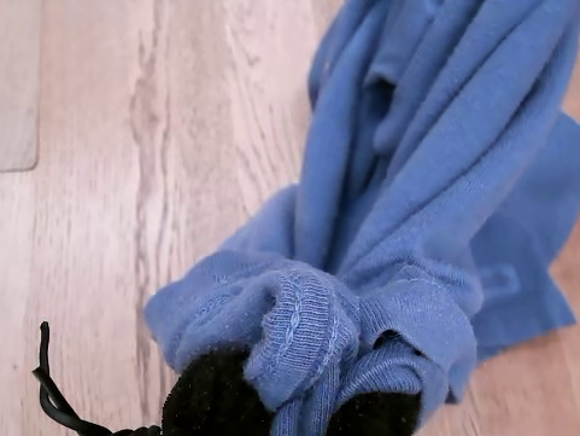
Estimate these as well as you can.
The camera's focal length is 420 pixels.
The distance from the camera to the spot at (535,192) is 0.32 m.
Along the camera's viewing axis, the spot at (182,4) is 0.35 m out.
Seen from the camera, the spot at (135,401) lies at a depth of 0.26 m.
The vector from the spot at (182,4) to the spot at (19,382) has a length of 0.30 m.
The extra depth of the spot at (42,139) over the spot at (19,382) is 0.05 m.
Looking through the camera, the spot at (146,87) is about 0.33 m away.
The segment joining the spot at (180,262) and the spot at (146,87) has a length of 0.14 m.
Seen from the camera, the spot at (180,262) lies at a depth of 0.29 m.
